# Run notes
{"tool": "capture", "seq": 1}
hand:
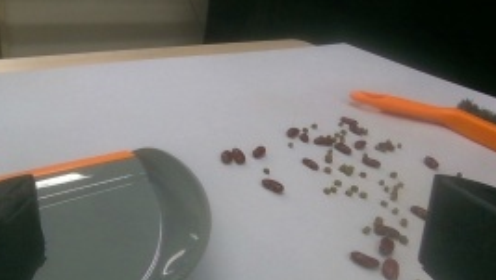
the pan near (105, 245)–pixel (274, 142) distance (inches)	7.5
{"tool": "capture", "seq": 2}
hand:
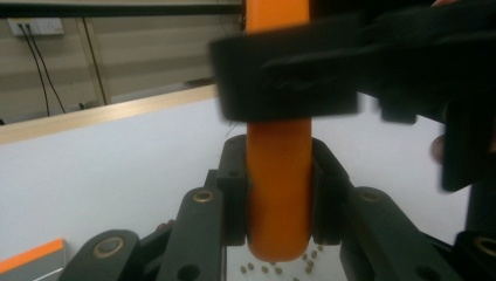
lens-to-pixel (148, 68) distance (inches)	57.1
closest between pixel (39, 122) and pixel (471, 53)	pixel (471, 53)
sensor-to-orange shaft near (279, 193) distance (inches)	3.4
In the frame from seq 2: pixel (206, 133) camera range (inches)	14.2
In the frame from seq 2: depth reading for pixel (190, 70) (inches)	63.1
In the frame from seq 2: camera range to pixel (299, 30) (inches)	2.6
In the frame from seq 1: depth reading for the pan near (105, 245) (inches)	8.1
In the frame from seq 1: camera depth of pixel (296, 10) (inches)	58.7
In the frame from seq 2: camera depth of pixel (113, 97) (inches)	55.6
